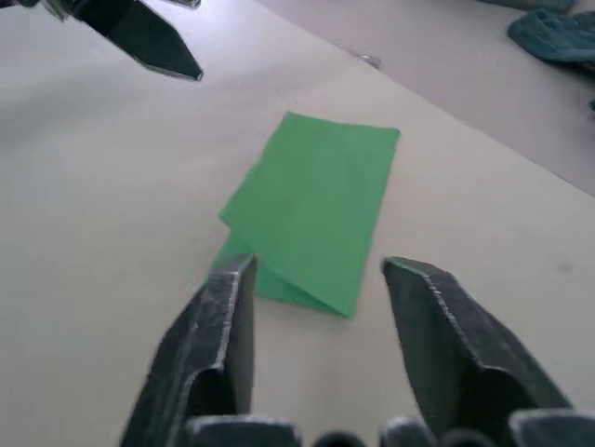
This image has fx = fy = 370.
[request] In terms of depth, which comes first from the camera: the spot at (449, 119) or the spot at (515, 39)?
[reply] spot at (449, 119)
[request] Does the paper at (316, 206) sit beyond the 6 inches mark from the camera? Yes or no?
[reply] Yes.
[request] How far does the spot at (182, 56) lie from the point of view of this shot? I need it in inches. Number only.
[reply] 9.1
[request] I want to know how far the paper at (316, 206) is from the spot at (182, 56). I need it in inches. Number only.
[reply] 5.1
